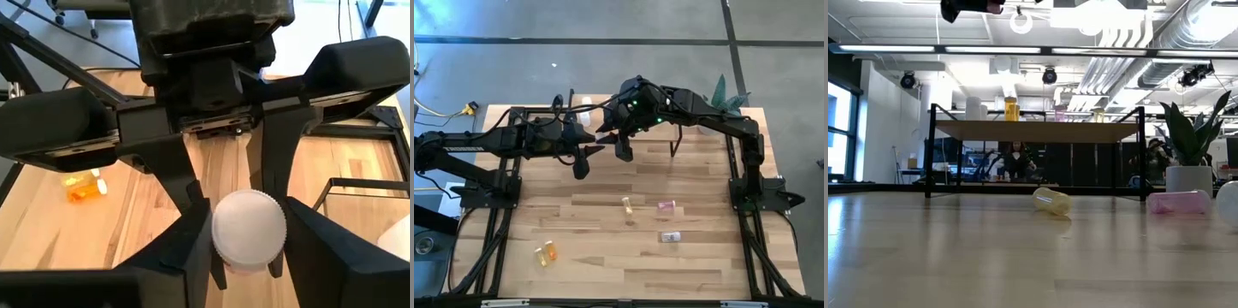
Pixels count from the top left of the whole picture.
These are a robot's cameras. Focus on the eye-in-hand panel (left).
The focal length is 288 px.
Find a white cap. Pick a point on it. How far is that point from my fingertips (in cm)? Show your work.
Where the fingertips would meet: pixel (249, 208), depth ~ 10.9 cm
White cap: pixel (249, 226), depth ~ 9.5 cm
Forward = object depth - fingertip depth = 9.5 - 10.9 = -1.4 cm
Right of the fingertips ~ -0.2 cm
Down from the fingertips ~ 0.3 cm
Straight-line distance = sqrt(forward**2 + right**2 + down**2) = sqrt((-1.4)**2 + (-0.2)**2 + 0.3**2) = 1.4 cm
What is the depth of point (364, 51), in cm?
12.4
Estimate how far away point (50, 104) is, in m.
0.109
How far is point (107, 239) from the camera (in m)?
0.466
